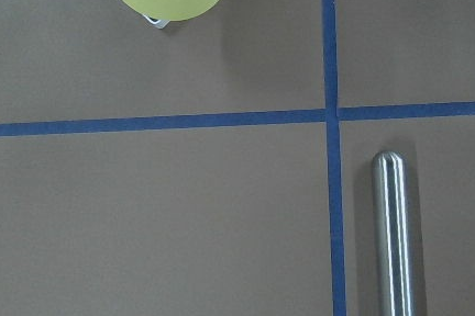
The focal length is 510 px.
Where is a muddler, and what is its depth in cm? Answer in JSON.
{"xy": [396, 280], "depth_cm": 37.2}
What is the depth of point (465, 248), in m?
0.377
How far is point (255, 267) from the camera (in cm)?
38.9
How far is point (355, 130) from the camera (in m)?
0.382
